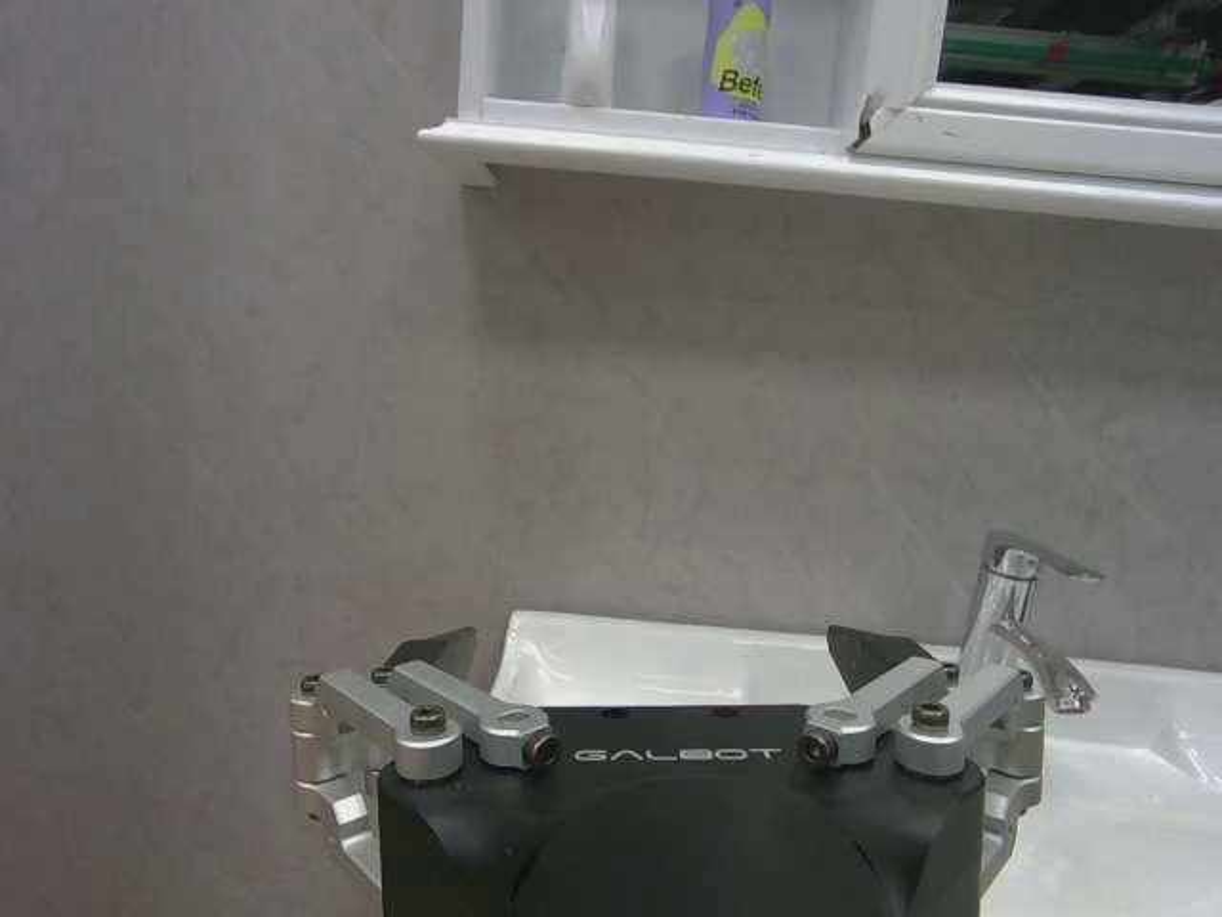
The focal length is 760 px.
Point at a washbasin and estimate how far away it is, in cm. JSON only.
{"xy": [1121, 839], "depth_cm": 56.1}
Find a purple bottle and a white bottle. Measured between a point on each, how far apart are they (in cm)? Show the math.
Purple bottle: pixel (736, 48), depth ≈ 52.3 cm
White bottle: pixel (587, 85), depth ≈ 51.7 cm
Difference in the image plane ≈ 10.8 cm
Depth difference = 52.3 − 51.7 = 0.6 cm
Distance = √(difference in the image plane² + depth difference²) = √(10.8² + 0.6²) = 10.8 cm
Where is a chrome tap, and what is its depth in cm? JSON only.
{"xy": [1003, 602], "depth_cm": 57.4}
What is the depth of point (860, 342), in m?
0.635
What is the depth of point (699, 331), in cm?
63.6
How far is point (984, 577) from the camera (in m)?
0.583
